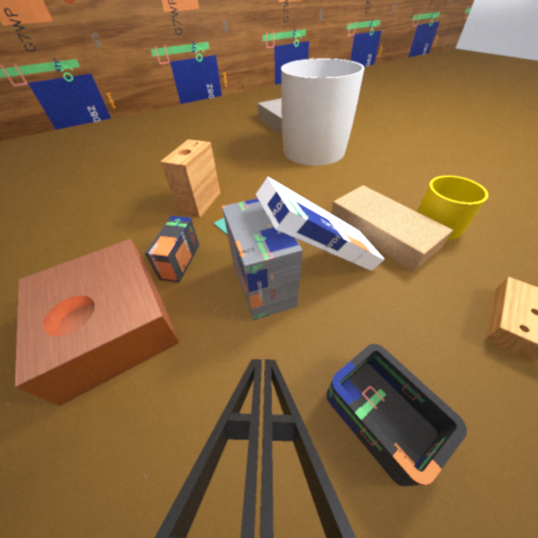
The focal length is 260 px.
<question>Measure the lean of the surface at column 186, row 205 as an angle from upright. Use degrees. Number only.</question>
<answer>0</answer>
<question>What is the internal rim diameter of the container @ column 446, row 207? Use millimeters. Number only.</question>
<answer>54</answer>
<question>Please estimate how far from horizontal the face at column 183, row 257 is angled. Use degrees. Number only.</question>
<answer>90</answer>
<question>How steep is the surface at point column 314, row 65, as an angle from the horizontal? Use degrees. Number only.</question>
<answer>90</answer>
